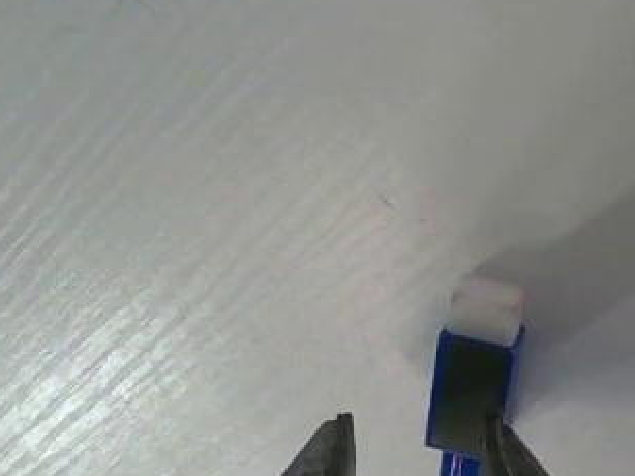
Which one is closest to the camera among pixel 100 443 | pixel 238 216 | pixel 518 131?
pixel 518 131

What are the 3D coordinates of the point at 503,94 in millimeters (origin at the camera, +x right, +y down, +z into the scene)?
(29, -22, 140)

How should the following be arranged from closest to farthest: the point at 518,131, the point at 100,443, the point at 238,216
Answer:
the point at 518,131 < the point at 238,216 < the point at 100,443

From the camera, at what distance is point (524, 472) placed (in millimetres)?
111

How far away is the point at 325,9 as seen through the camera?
148mm

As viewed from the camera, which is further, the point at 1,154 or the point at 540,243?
the point at 1,154

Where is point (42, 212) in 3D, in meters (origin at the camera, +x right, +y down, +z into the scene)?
(-0.053, -0.005, 0.185)

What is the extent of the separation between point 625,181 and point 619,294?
19 mm

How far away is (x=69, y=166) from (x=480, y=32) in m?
0.08

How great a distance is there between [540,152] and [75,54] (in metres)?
0.09

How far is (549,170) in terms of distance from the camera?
140 millimetres

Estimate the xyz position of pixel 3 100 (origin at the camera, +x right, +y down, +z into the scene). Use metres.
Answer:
(-0.058, -0.025, 0.180)

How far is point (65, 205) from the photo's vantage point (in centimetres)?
18.2

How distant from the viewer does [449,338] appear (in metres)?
0.15

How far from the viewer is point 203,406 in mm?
185

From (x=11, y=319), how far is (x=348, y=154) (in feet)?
0.29

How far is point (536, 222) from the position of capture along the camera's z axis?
144mm

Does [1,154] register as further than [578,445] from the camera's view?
Yes

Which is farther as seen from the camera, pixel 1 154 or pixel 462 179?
pixel 1 154

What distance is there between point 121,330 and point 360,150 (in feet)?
0.22

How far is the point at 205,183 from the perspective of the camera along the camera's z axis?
167mm

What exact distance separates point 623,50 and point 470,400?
2.39 inches

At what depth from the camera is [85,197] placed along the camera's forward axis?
0.18 m
